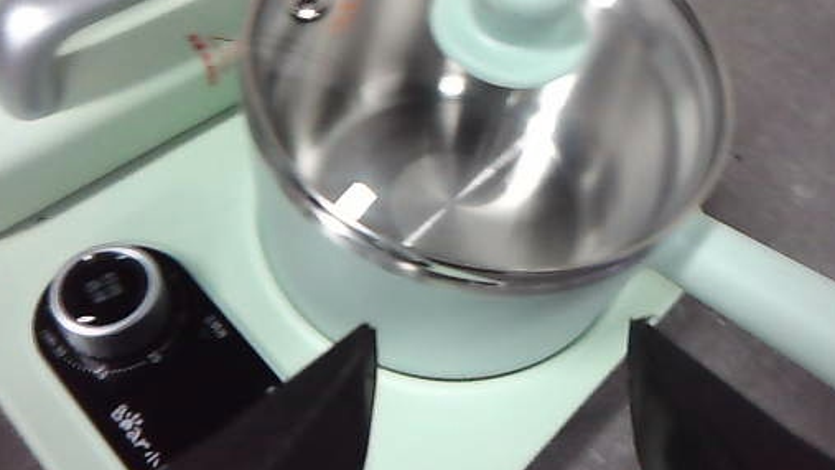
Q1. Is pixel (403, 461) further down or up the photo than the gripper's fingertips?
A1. down

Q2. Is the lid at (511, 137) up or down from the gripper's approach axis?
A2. down

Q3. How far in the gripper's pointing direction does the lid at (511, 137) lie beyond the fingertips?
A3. 6.6 inches

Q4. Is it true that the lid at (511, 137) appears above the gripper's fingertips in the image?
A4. yes

